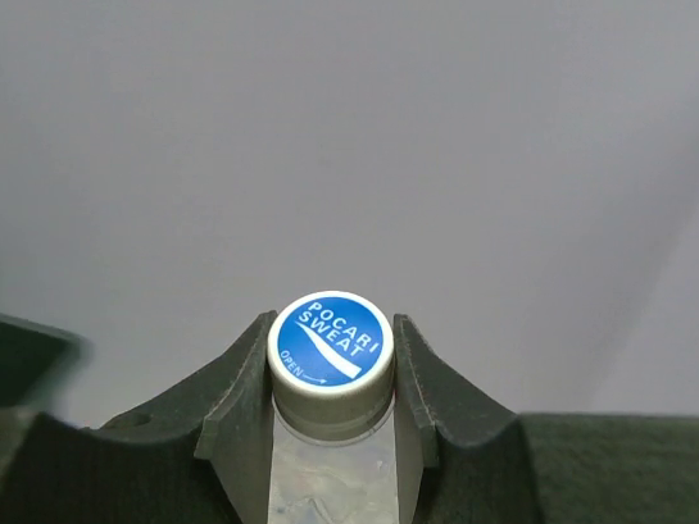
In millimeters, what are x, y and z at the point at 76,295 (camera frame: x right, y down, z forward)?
(-327, 40, 606)

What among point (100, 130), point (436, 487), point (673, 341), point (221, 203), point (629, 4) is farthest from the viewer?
point (673, 341)

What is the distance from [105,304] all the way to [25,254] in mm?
103

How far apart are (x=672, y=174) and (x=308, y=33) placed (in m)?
0.430

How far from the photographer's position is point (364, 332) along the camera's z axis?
0.390 feet

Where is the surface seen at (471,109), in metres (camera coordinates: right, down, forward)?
(0.133, -0.166, 0.542)

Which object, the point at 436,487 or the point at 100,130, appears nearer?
the point at 436,487

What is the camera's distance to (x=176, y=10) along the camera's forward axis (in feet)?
1.605

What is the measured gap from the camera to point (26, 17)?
47.1 cm

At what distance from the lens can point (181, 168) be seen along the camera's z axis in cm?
57.1

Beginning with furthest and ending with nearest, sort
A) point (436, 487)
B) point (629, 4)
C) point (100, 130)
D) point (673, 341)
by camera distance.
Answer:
point (673, 341)
point (100, 130)
point (629, 4)
point (436, 487)

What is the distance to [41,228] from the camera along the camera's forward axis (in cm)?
56.3

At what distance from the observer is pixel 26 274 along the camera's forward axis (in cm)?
58.2

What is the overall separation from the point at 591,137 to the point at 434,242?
8.16 inches

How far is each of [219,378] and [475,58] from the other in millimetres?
509

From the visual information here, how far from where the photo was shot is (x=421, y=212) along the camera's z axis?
22.94 inches

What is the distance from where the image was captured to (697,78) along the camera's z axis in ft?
1.575

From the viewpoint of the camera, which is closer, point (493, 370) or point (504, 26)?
point (504, 26)

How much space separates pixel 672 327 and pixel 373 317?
0.669 metres

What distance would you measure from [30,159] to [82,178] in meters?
0.051

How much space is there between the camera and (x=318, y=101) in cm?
53.5

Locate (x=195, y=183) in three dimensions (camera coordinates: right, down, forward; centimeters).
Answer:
(-17.7, -9.0, 58.3)

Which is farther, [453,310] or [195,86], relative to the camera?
[453,310]
